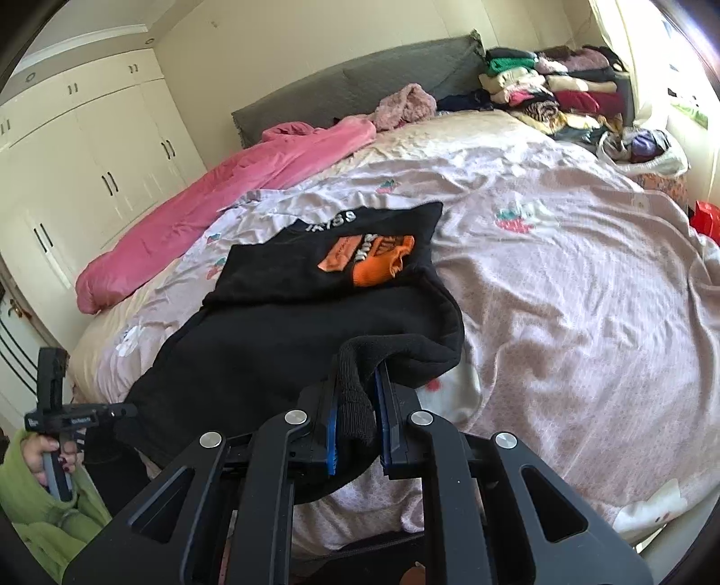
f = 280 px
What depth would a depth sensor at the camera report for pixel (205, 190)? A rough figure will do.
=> 118 centimeters.
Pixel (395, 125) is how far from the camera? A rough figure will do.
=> 141 centimeters.
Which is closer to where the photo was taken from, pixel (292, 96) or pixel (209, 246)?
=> Pixel (209, 246).
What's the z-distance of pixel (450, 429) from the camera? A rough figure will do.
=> 7 centimeters.
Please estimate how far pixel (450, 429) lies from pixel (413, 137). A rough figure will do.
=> 124 centimeters.
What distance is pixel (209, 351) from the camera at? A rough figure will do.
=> 31 centimeters.
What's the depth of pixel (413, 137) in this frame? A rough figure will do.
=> 105 centimeters.
